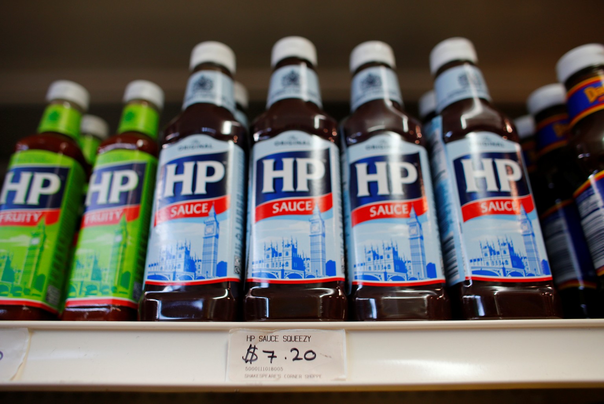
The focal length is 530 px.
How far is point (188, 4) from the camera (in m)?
0.46
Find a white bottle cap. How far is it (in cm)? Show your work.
Position in the image: (213, 55)
Opposite edges: (191, 52), (234, 58)
Size in pixels = √((234 - 191)² + (58 - 52)²) = 43 px
Real size ≈ 3.6 cm
Depth = focal length · real size / size in pixels = 530 · 3.6 / 43 = 44.4 cm
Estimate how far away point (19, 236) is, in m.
0.37
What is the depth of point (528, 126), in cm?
50.3
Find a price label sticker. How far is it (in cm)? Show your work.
Position in the image: (287, 355)
Opposite edges: (229, 355), (345, 355)
Size in pixels = 345 - 229 = 116 px
Real size ≈ 6.4 cm
Depth = focal length · real size / size in pixels = 530 · 6.4 / 116 = 29.2 cm
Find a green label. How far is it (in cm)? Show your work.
Position in the image: (113, 231)
Opposite edges: (99, 303), (130, 150)
Size in pixels = √((130 - 99)² + (303 - 150)²) = 156 px
Real size ≈ 11.1 cm
Depth = focal length · real size / size in pixels = 530 · 11.1 / 156 = 37.7 cm
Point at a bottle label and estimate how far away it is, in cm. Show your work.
Position in the image: (485, 210)
Opposite edges: (438, 117), (510, 281)
Size in pixels = √((510 - 438)² + (281 - 117)²) = 179 px
Real size ≈ 12.4 cm
Depth = focal length · real size / size in pixels = 530 · 12.4 / 179 = 36.7 cm
